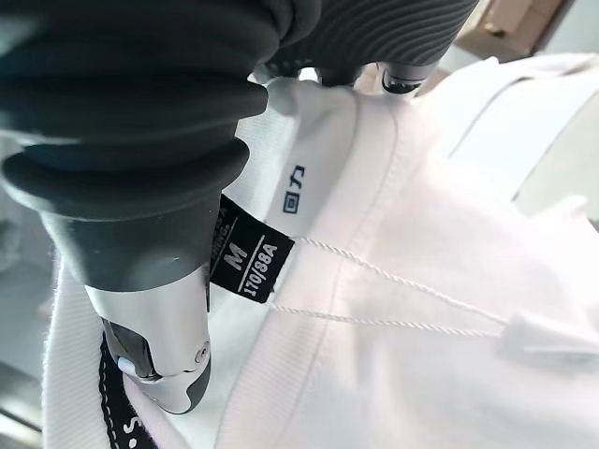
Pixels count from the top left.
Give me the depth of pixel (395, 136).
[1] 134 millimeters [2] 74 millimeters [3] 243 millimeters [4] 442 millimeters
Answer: 1
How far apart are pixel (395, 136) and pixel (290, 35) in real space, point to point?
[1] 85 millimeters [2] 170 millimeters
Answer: 1
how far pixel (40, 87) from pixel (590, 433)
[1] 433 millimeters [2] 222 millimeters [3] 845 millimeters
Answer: 2
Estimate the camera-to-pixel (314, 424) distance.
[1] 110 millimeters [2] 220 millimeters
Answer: 1
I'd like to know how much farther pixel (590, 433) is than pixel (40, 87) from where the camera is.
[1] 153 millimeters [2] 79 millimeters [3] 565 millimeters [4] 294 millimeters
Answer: 2
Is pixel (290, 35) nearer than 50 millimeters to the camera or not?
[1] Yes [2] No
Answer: 2
